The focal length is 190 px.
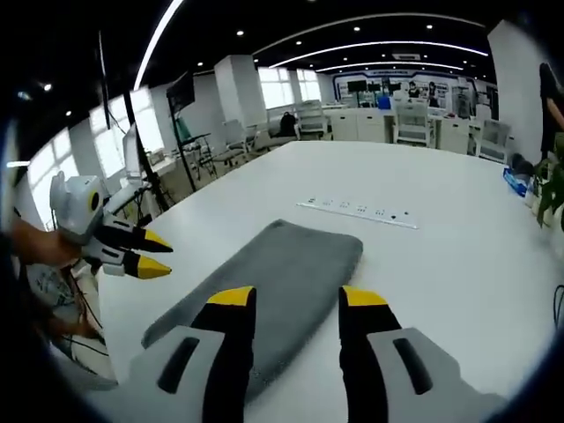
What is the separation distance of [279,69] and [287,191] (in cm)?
662.5

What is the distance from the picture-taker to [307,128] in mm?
2659

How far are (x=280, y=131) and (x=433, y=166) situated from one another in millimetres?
2436

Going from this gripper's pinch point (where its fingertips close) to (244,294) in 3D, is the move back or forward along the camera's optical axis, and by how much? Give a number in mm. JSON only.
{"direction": "back", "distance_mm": 35}

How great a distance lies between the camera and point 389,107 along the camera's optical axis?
2496mm

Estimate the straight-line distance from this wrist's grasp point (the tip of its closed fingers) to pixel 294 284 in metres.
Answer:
0.124

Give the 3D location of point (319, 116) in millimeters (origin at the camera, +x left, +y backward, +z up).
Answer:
(-403, -2534, 1325)

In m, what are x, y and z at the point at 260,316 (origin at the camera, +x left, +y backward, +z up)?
(0.040, -0.201, -0.138)

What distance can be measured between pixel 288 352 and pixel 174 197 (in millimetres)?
3324

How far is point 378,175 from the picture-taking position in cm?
51.1

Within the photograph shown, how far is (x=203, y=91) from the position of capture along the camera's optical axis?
3916 mm

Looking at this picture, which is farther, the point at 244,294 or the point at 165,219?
the point at 165,219

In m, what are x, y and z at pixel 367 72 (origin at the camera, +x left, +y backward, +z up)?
(-2.706, -5.027, 4.774)

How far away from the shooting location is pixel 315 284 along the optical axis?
23.3cm

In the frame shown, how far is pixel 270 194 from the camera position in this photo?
529 mm

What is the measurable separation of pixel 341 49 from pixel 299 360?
22.177 feet

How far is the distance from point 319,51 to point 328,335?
6082mm

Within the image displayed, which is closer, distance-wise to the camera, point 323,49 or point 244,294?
point 244,294

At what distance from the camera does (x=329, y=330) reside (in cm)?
18.8

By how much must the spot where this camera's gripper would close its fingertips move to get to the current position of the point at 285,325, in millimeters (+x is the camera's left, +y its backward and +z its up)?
(19, -60, -85)

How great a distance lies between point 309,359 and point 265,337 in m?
0.058

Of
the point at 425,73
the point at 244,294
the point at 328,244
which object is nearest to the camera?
the point at 244,294

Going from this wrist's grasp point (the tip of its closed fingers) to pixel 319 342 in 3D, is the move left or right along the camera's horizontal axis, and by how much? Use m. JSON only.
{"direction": "right", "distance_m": 0.021}

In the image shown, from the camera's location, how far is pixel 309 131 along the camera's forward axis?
2653 mm

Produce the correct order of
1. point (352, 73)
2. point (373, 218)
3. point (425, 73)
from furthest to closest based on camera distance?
point (352, 73), point (425, 73), point (373, 218)

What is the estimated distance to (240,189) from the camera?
0.614 m

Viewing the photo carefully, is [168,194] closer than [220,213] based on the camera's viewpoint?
No
